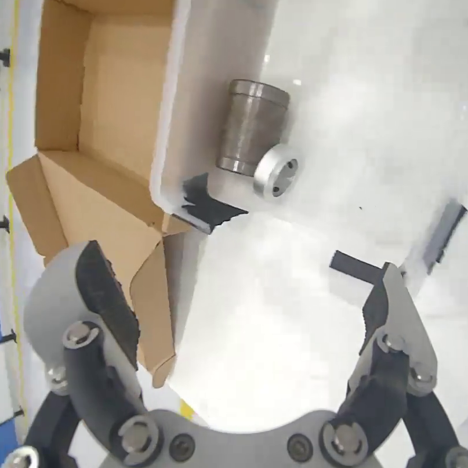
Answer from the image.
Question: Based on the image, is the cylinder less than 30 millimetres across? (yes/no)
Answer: no

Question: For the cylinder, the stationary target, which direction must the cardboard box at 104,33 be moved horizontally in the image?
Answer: right

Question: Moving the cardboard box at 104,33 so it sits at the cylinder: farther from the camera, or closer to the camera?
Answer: closer

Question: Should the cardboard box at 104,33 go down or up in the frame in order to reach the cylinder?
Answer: down

